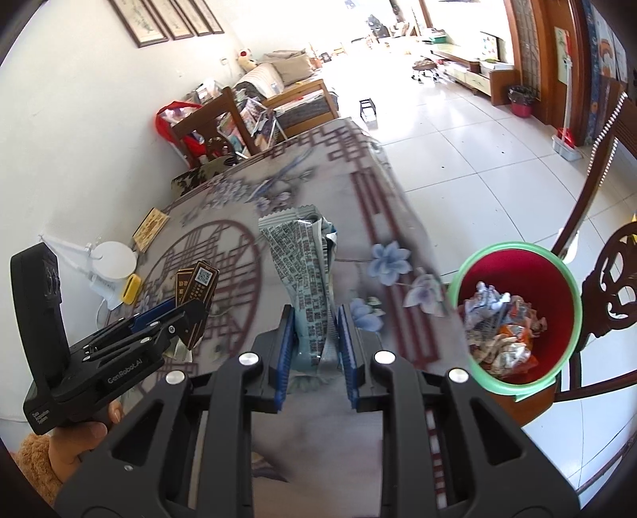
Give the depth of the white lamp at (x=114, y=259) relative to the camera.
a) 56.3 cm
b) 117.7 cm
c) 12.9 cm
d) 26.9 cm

a

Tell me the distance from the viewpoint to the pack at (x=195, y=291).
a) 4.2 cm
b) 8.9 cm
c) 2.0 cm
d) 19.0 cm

d

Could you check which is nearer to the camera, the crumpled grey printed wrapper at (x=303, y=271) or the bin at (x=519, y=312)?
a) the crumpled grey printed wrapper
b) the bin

a

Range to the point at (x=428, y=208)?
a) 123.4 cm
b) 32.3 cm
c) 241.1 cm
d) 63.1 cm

a

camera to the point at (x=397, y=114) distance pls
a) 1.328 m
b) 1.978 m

b

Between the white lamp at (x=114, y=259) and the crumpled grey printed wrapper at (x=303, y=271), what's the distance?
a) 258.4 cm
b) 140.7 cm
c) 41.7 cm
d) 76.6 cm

d

